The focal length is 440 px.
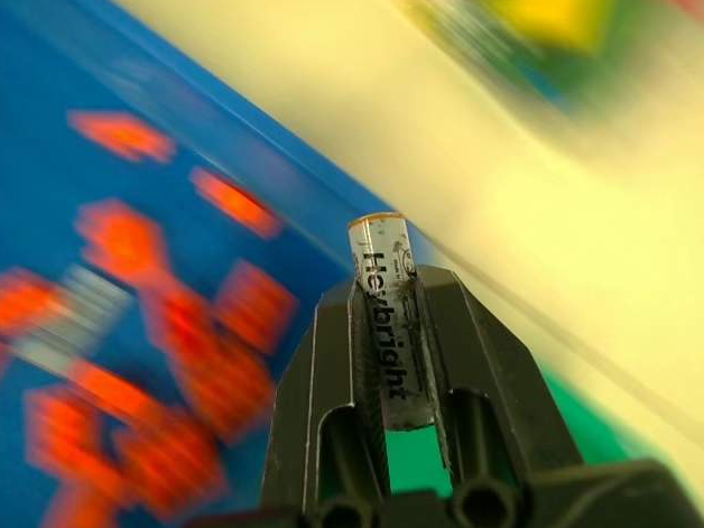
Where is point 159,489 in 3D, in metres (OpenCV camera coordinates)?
(-0.076, 0.090, 0.174)

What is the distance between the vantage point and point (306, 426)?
0.200 feet

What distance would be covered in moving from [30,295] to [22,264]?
1.4cm

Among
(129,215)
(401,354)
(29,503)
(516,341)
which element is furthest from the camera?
(129,215)

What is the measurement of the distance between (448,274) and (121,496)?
163 mm

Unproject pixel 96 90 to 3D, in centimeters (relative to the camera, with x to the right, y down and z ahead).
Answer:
(-11.9, -8.1, 20.4)

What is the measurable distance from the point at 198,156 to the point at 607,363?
0.25 meters

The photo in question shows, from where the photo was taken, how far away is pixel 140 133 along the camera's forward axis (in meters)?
0.20

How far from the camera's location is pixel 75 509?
16.5 centimetres

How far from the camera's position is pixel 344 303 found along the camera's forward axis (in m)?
0.09

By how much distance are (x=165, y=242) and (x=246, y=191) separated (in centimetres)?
4.4

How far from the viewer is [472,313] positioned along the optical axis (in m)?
0.07

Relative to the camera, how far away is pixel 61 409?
0.561 ft

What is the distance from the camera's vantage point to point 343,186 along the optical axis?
16.9 cm

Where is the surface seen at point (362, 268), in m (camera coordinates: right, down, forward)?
(0.002, 0.001, 0.095)

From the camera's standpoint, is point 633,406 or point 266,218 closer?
point 266,218

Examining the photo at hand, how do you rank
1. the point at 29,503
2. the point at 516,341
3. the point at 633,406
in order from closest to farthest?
1. the point at 516,341
2. the point at 29,503
3. the point at 633,406

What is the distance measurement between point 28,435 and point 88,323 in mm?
46

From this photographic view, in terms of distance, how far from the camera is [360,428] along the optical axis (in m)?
0.06

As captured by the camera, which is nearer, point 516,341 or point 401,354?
point 516,341

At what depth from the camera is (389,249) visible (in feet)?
0.31

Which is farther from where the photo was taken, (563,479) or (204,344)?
(204,344)

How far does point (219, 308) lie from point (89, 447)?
7.3cm
